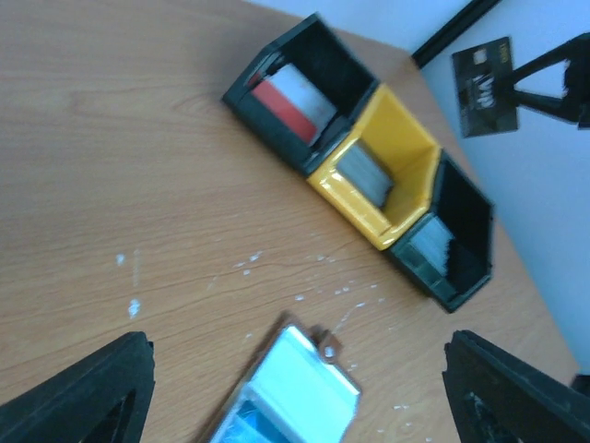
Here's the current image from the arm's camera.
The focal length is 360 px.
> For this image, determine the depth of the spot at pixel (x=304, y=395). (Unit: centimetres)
29.7 centimetres.
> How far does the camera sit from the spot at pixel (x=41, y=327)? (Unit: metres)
Estimated at 0.226 metres.
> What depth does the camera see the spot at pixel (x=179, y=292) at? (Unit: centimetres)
28.6 centimetres from the camera.
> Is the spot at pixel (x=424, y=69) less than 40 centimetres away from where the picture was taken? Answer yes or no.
no
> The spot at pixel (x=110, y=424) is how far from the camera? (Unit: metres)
I'd estimate 0.081 metres.
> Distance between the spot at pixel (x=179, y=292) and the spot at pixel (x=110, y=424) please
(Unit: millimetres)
Looks like 211 millimetres.
